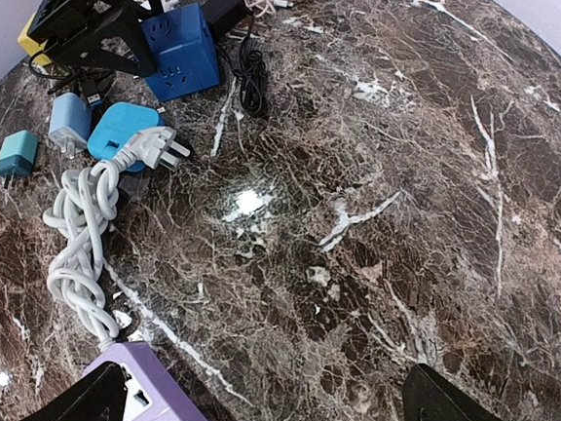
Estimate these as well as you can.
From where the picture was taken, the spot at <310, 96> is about 26.7 cm away.
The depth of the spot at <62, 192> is 22.2 cm.
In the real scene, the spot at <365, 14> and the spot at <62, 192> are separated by 32.8 cm, point to point.
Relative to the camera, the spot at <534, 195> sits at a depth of 21.8 cm.
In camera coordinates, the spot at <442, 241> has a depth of 21.7 cm.
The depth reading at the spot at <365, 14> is 29.7 cm.
